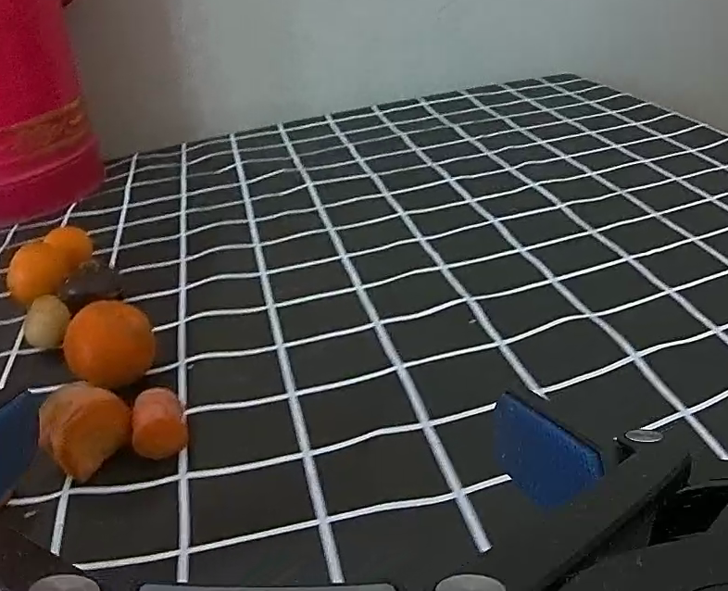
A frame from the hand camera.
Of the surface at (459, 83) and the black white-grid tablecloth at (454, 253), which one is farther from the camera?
The surface at (459, 83)

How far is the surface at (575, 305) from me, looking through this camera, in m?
~0.316 m

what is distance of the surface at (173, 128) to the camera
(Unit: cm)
~64.0 cm

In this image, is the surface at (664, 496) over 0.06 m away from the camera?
Yes

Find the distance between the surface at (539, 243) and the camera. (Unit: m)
~0.377 m

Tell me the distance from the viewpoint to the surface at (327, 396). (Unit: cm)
~28.0 cm

